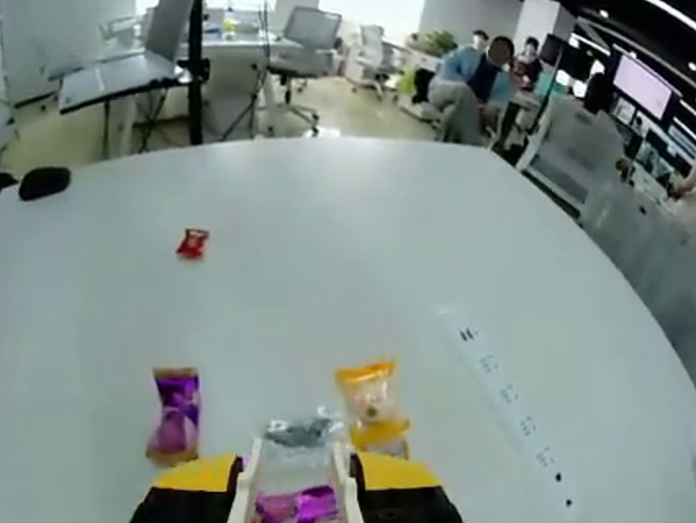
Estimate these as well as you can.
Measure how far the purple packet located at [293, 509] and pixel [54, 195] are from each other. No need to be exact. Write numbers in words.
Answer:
Twenty-one inches.
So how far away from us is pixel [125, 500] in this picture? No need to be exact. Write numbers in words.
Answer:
Seven inches.
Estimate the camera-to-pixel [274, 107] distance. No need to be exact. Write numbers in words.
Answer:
Eighty inches.
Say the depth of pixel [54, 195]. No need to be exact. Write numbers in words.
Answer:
Fifteen inches.
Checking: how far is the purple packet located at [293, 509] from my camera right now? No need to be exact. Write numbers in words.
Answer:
Eight inches.
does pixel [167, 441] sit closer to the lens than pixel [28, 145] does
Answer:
Yes.
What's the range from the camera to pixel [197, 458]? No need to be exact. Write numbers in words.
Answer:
Eight inches.
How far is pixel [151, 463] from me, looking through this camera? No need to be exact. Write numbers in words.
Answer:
Eight inches.
